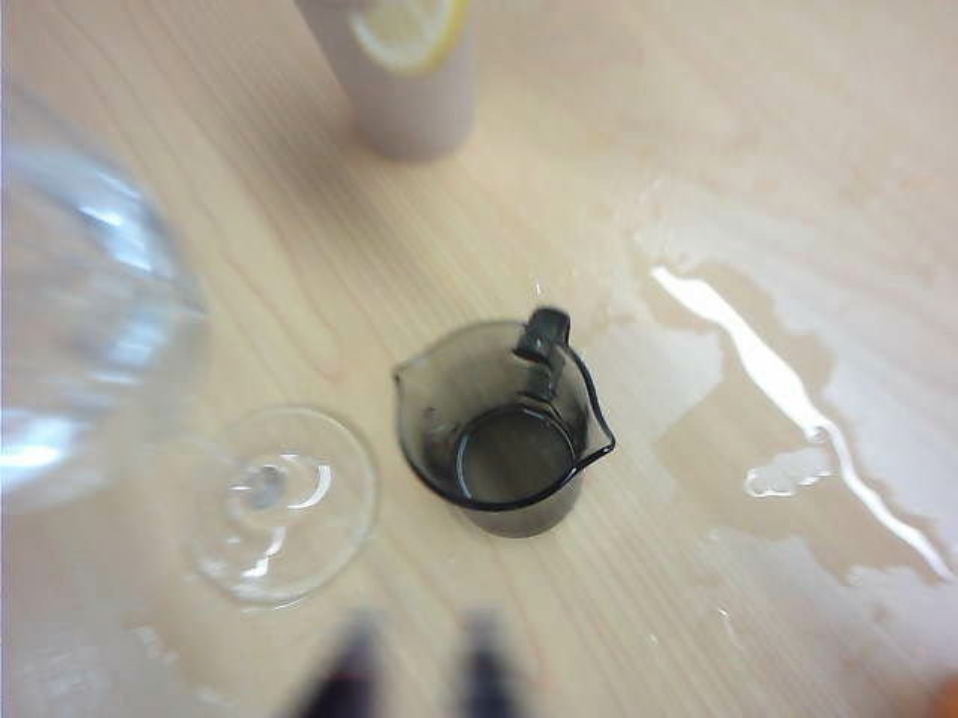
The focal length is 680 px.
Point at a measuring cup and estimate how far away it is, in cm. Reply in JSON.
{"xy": [503, 427], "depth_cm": 25.4}
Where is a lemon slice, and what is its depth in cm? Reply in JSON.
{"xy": [407, 36], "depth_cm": 22.4}
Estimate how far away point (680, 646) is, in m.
0.219
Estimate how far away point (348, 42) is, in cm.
24.8
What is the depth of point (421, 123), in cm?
28.7
